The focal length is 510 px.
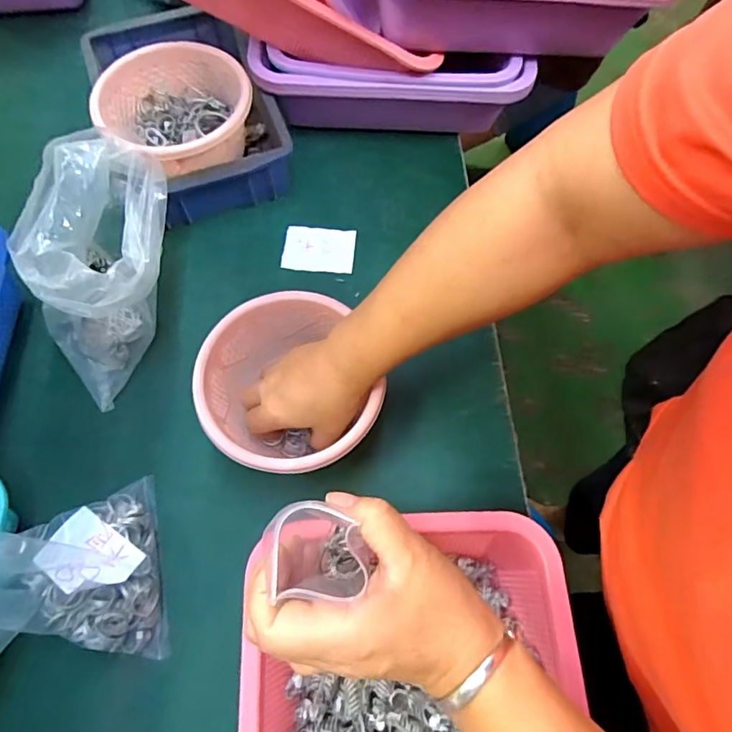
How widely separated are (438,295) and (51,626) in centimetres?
39.0

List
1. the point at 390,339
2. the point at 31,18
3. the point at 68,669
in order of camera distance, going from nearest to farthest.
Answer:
the point at 390,339, the point at 68,669, the point at 31,18

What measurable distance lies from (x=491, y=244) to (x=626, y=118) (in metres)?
0.086

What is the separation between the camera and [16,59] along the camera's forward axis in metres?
0.659

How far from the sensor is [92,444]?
476 mm

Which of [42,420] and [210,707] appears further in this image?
[42,420]

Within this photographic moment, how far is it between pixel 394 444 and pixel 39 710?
1.125ft

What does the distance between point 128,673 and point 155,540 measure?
0.100m

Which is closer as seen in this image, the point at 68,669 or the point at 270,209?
the point at 68,669

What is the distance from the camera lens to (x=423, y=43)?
0.497 meters

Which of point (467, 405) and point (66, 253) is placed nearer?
point (66, 253)

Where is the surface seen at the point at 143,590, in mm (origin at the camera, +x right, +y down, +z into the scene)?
(-176, 179, 402)

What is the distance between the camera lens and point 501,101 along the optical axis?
536mm

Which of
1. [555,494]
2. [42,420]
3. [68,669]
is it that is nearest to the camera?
[68,669]

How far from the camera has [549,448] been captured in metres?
1.244

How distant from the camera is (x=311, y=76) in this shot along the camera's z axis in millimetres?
530

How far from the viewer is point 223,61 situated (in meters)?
0.526

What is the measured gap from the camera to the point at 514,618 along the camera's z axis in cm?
39.1

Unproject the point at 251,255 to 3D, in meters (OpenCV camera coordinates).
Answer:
(-0.125, -0.121, 0.554)

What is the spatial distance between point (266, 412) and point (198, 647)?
0.206 meters

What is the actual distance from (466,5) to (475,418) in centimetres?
37.0

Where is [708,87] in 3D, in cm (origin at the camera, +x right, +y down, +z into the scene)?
(12.5, -10.2, 18.5)

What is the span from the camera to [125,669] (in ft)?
1.310
